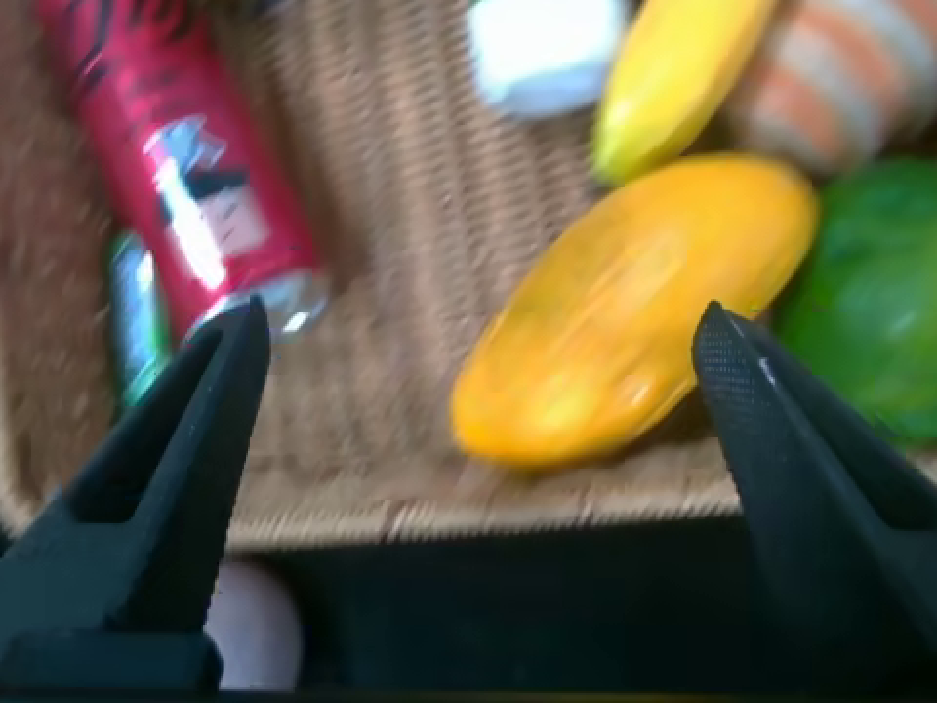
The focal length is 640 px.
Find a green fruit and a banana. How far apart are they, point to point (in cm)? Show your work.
Green fruit: pixel (926, 293), depth ≈ 15.4 cm
Banana: pixel (670, 79), depth ≈ 17.4 cm
Gap across the image ≈ 8.3 cm
Depth gap = 17.4 - 15.4 = 2.0 cm
Straight-line distance = √(gap across the image² + depth gap²) = √(8.3² + 2.0²) = 8.5 cm
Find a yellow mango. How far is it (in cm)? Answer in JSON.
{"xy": [633, 303], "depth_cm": 16.3}
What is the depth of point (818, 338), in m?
0.167
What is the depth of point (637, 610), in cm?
23.0
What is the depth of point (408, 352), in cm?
24.6
